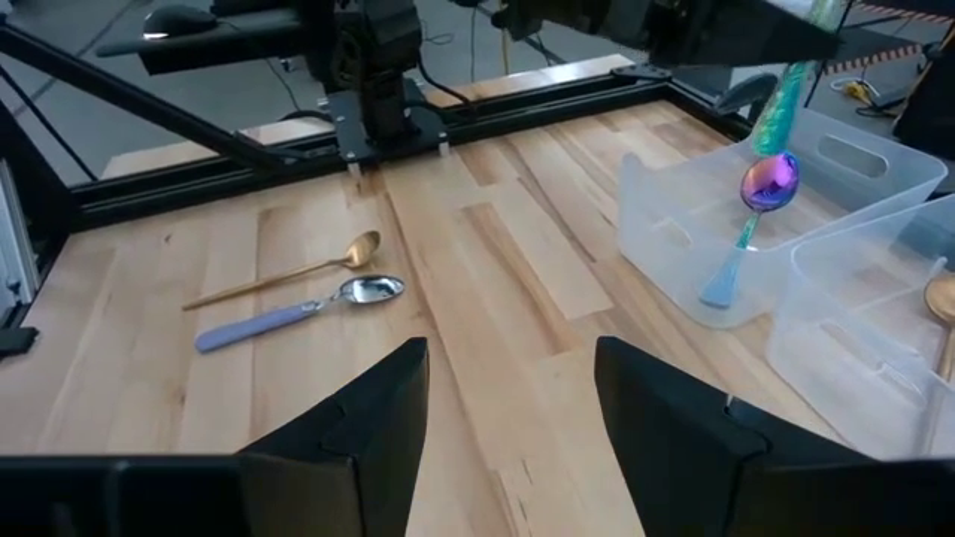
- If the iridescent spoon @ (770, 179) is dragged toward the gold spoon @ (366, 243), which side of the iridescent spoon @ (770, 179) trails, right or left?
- right
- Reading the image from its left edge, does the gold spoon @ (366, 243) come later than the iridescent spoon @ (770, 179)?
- no
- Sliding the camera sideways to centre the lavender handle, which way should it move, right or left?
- left
